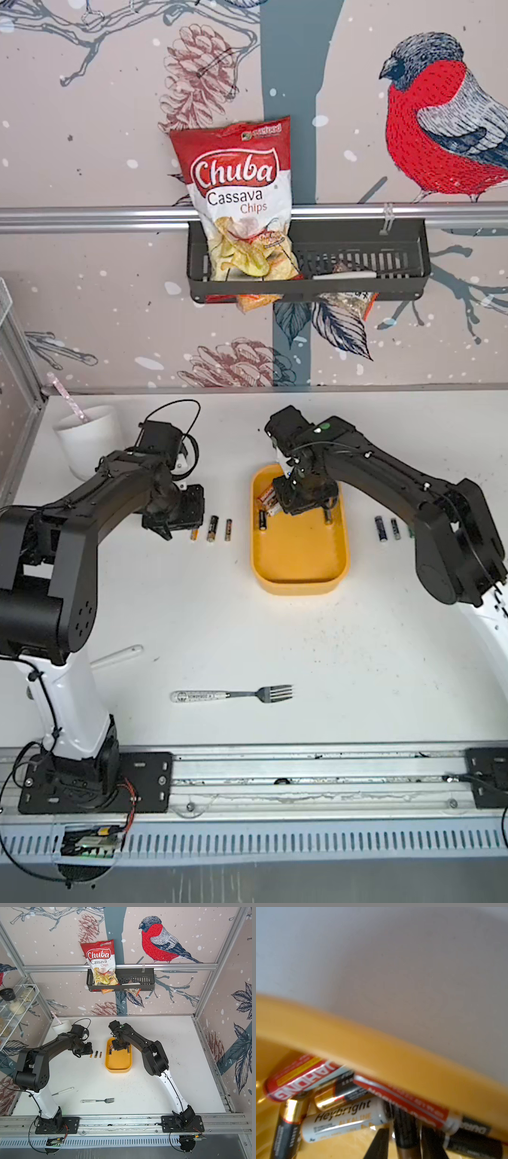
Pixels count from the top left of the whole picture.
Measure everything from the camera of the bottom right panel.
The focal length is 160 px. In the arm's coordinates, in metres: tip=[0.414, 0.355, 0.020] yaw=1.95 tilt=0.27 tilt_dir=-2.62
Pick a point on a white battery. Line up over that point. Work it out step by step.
White battery: at (343, 1121)
Where the gripper would land: (403, 1136)
Gap right in the picture ≈ -0.031 m
Gap up in the picture ≈ 0.017 m
Picture right, in the arm's axes = (cos(yaw), sin(yaw)) = (cos(1.95), sin(1.95)) = (-0.370, 0.929)
Picture up, in the arm's axes = (-sin(yaw), cos(yaw)) = (-0.929, -0.370)
Move = gap right * picture right + gap up * picture up = -0.031 * (-0.370, 0.929) + 0.017 * (-0.929, -0.370) = (-0.004, -0.035) m
New position = tip + move = (0.414, 0.355) + (-0.004, -0.035) = (0.410, 0.320) m
Length of the move = sqrt((-0.004)^2 + (-0.035)^2) = 0.035 m
Lined up already (within 0.02 m)? 0.035 >= 0.02, so no
